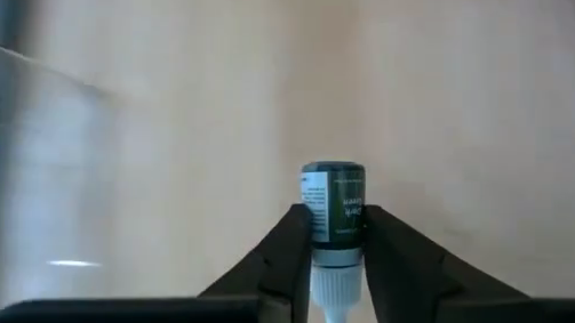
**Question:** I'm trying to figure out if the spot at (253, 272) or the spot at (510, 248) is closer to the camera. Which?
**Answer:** The spot at (253, 272)

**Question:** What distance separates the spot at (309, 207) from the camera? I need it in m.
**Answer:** 0.102 meters

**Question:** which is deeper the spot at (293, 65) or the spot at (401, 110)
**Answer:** The spot at (293, 65)

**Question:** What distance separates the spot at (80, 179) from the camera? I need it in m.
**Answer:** 0.265 meters

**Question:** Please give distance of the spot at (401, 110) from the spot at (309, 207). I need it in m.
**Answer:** 0.066 meters

